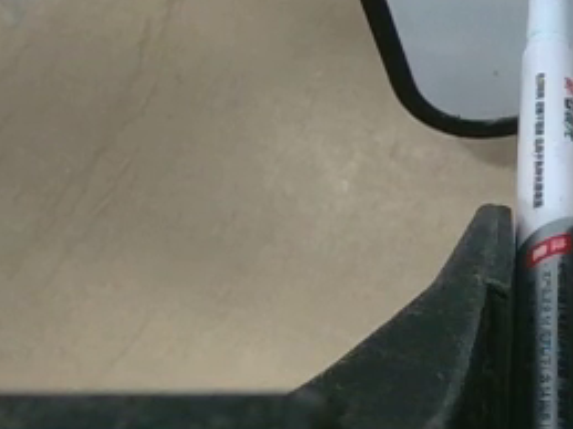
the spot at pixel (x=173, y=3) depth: 0.303 m
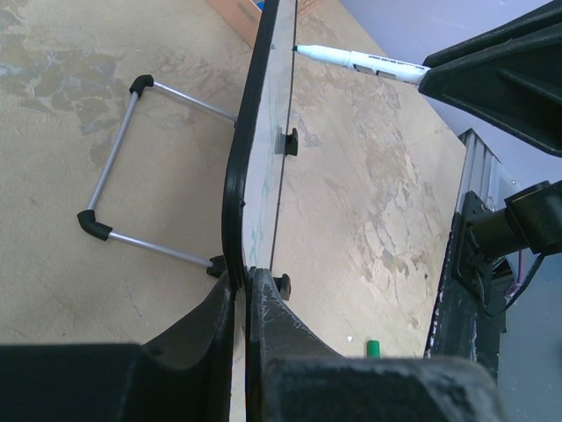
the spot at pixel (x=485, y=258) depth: 0.549 m
